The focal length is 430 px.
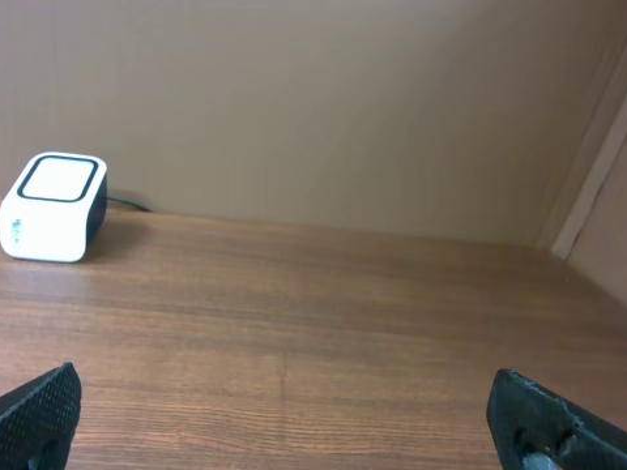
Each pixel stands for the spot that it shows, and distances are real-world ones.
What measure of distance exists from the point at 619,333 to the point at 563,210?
238mm

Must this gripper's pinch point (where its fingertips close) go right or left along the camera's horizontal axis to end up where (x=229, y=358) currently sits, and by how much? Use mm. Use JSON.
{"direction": "left", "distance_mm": 67}

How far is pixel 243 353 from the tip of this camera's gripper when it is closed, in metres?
0.295

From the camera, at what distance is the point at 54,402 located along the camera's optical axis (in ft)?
0.265

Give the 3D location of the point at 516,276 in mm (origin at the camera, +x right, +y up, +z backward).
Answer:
(289, -59, -625)

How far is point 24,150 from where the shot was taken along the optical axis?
0.546m

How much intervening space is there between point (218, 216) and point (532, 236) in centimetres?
51.8

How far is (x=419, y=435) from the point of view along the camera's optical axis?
33.0 centimetres

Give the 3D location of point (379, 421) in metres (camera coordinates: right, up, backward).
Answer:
(0.051, -0.146, -0.336)

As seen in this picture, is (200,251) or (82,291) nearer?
(82,291)

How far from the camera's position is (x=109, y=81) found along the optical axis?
0.526 metres

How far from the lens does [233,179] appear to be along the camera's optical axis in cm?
61.0

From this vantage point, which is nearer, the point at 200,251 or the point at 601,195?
the point at 200,251

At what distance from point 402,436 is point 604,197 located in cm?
54.1

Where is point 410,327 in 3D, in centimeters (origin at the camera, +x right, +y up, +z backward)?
(10.4, -9.9, -46.3)

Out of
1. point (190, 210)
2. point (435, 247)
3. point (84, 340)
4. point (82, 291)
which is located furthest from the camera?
point (435, 247)

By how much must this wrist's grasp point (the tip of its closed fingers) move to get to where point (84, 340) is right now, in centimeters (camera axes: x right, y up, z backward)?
(-19.2, -5.7, -25.9)

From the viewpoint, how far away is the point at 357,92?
583 millimetres

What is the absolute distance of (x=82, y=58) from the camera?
50.9 cm

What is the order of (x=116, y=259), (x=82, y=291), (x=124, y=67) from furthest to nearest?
(x=124, y=67)
(x=116, y=259)
(x=82, y=291)

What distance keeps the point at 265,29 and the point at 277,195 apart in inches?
8.84

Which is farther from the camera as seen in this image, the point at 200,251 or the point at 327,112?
the point at 327,112

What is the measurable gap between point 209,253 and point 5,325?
0.760 feet

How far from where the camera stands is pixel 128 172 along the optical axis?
582mm

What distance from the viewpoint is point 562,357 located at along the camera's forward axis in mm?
463

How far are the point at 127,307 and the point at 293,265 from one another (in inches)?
8.19

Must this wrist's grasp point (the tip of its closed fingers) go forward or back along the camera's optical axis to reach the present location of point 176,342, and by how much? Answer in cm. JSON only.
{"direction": "forward", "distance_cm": 27.7}
